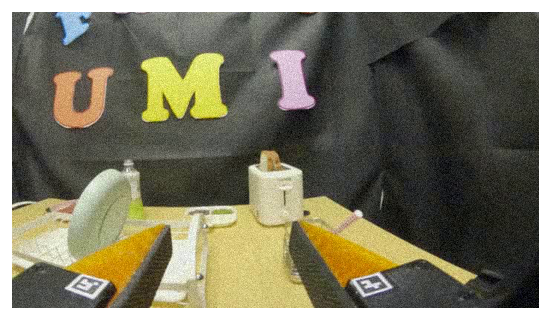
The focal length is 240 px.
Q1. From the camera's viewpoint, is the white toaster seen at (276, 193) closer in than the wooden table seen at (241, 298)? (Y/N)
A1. N

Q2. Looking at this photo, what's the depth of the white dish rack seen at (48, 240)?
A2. Approx. 12.4 in

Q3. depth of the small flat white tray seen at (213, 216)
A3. Approx. 26.3 in

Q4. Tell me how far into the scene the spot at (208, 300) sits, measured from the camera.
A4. Approx. 10.8 in

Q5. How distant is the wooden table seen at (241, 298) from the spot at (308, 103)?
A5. Approx. 34.2 in

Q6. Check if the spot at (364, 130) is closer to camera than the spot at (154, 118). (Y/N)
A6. N

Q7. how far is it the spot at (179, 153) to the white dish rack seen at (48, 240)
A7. Approx. 24.3 in

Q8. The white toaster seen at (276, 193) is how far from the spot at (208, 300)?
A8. Approx. 14.5 in

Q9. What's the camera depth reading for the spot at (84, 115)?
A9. Approx. 28.9 in

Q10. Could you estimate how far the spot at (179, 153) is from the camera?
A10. Approx. 33.9 in

